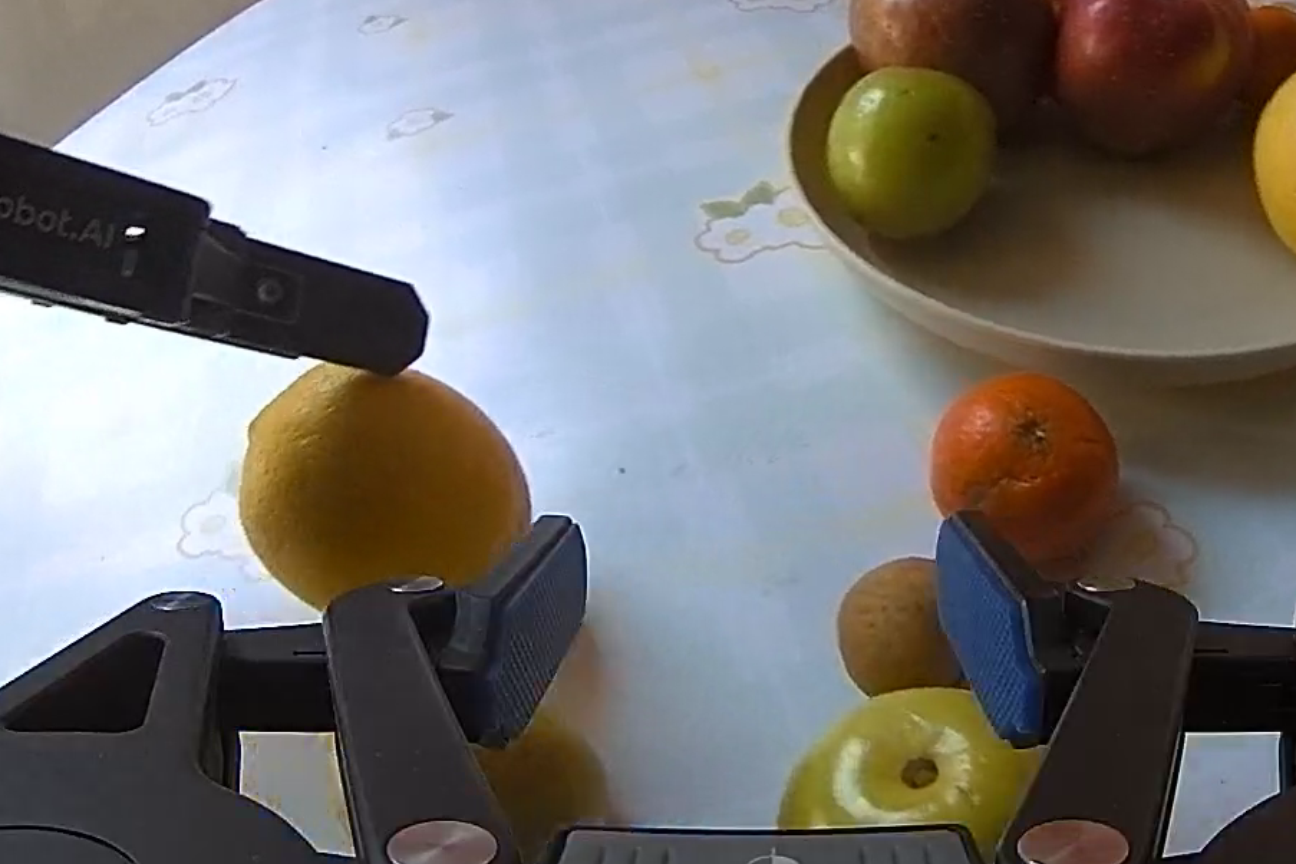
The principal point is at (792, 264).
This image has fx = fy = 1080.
<question>With the camera at the origin and axes x forward, y left, z up, what are the coordinates of the loose mandarin in metres?</question>
<answer>(0.200, -0.049, -0.033)</answer>
